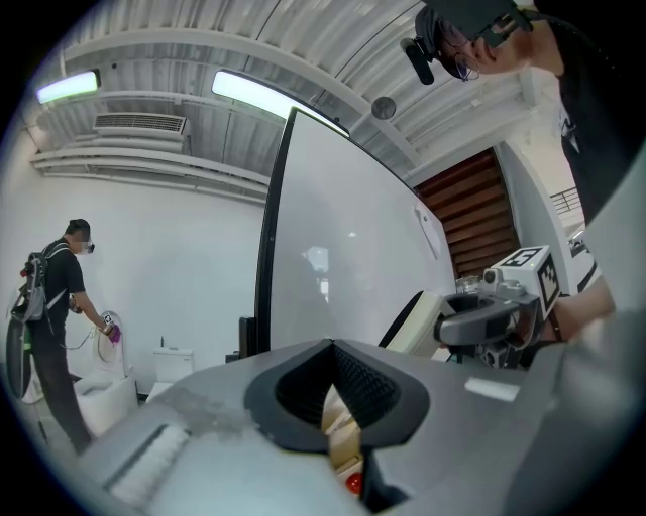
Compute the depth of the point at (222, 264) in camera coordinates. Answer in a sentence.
Measured from the camera, the point at (222, 264) is 153.5 cm away.
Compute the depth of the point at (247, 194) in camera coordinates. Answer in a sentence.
Measured from the camera, the point at (247, 194) is 172.3 cm away.
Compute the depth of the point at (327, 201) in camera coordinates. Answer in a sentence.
Measured from the camera, the point at (327, 201) is 31.5 cm away.
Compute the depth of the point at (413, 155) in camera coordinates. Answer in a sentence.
Measured from the camera, the point at (413, 155) is 139.5 cm away.
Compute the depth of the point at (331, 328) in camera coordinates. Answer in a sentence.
Measured from the camera, the point at (331, 328) is 25.1 cm away.
